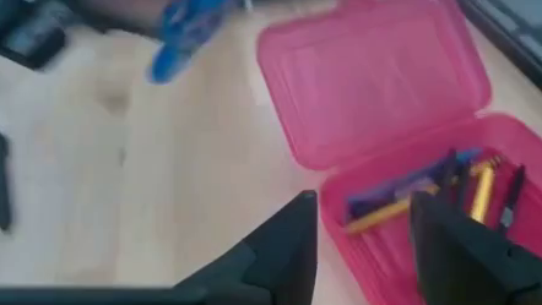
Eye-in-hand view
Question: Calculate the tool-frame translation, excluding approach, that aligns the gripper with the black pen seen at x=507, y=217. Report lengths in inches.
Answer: Move 5.7 in right and 4.7 in down.

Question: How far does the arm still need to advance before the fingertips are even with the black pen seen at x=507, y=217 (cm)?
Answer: That'd be 19.9 cm.

